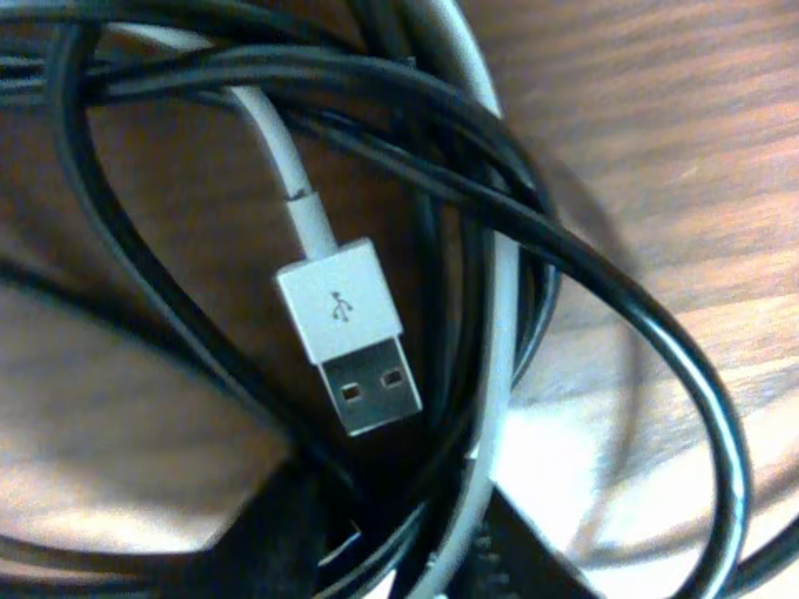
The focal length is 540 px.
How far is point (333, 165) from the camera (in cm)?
8.0
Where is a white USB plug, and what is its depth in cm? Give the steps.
Position in the image: (333, 285)
Endpoints: (308, 356), (400, 322)
Size in the image = √((400 - 308)² + (356 - 322)²) = 98 px
Physical size ≈ 1.4 cm
Distance from the camera = focal length · physical size / size in the image = 540 · 1.4 / 98 = 7.7 cm
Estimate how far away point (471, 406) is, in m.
0.08
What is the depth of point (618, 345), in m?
0.09
